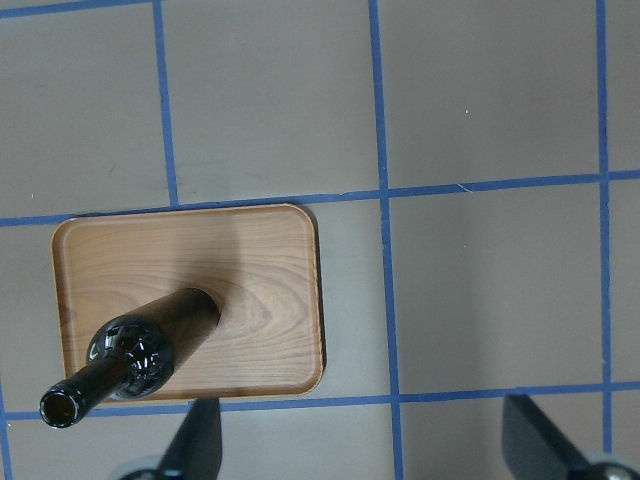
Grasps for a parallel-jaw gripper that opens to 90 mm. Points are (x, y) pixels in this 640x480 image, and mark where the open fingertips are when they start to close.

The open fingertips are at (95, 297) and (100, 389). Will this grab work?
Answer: No

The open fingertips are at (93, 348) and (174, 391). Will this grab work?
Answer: No

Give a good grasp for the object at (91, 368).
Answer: [[41, 380], [124, 415]]

